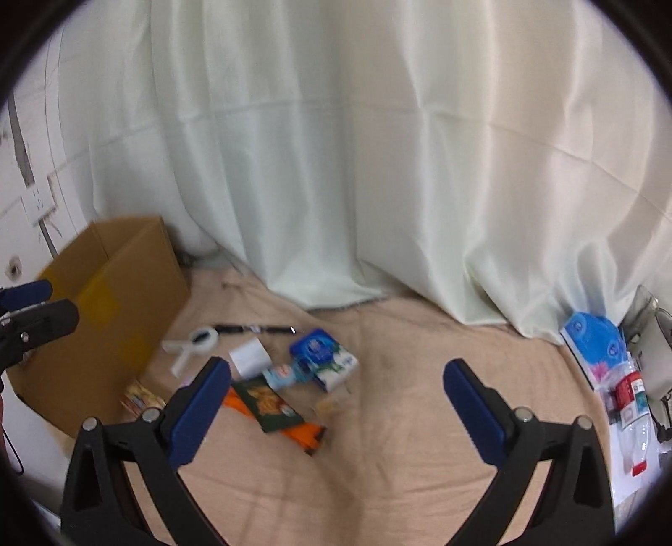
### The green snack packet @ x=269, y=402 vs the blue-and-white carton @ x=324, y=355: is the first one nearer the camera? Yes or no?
Yes.

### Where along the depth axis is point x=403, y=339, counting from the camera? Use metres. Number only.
0.340

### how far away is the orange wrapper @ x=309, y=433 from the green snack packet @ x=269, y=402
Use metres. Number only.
0.052

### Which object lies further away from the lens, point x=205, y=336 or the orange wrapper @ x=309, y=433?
point x=205, y=336

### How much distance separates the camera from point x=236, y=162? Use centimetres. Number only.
29.3

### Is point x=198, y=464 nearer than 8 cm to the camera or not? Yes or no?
No.

